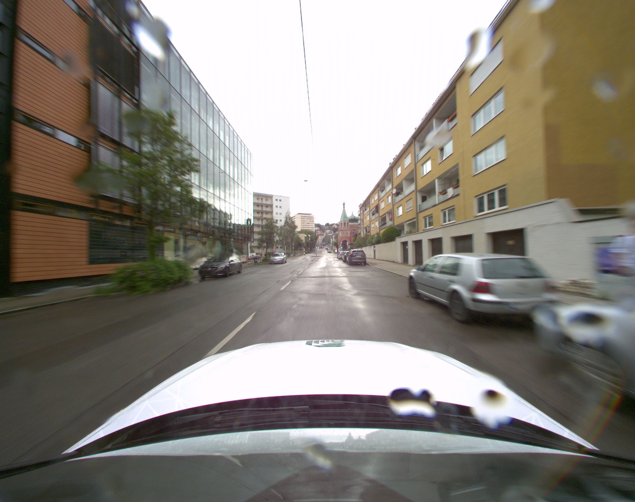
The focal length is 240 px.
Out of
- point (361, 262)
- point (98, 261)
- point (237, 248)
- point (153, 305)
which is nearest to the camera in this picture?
point (153, 305)

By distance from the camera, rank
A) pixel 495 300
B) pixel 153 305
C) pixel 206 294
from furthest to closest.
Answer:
1. pixel 206 294
2. pixel 153 305
3. pixel 495 300

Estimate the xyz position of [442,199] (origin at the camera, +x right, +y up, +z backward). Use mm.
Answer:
(10849, 4458, -21332)

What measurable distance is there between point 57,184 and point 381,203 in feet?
134

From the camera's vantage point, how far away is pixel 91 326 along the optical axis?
5.47m

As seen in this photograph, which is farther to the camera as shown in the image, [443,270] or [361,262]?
[361,262]

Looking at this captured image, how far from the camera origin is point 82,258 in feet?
37.0

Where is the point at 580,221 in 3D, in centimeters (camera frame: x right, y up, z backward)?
(835, 89, -767)

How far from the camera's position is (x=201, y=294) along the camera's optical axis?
937cm

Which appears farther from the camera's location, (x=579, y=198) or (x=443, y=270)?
(x=579, y=198)

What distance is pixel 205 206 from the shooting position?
12.6 meters

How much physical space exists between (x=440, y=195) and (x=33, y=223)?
25926 millimetres

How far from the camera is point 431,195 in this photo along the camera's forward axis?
87.1 ft

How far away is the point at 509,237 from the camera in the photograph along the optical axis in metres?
10.00

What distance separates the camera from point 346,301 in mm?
7484

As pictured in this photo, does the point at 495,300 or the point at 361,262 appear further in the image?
the point at 361,262

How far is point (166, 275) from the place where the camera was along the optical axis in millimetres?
10517

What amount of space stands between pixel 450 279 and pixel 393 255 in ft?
69.0

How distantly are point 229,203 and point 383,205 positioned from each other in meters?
26.6

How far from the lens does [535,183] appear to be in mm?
11759

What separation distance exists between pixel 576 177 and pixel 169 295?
18674 millimetres

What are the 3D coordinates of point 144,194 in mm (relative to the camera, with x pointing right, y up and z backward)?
(-8480, 2609, -11337)

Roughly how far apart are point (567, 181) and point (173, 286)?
63.2ft
